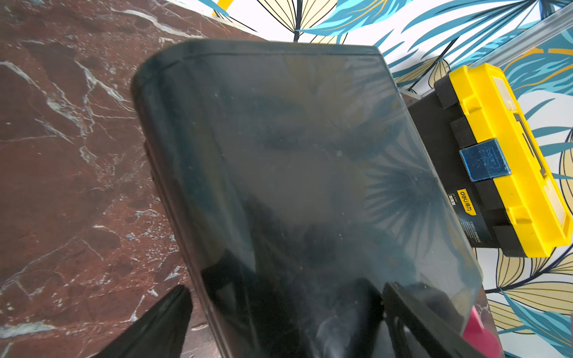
[request] How far does pixel (74, 296) lie from the point of view of this shot in cm? Answer in a sentence.
[reply] That's 17.4 cm.
[request] Please give distance of pixel (353, 83) from pixel (141, 37). Measure in cm. Answer in a sentence.
[reply] I'd say 28.0 cm.
[request] what depth is pixel (141, 37) at
Measure in cm. Tell me briefly.
[reply] Depth: 25.9 cm.
[request] Camera-to-pixel (268, 286) range in cm? Tell me briefly.
[reply] Close to 7.7 cm.
[request] What's the camera depth reading for pixel (303, 222) in cm? Tell me briefly.
[reply] 9.6 cm, roughly.
[request] How far away does pixel (353, 83) sit from the point where this was shot in cm? Tell me briefly.
[reply] Estimated at 15.5 cm.
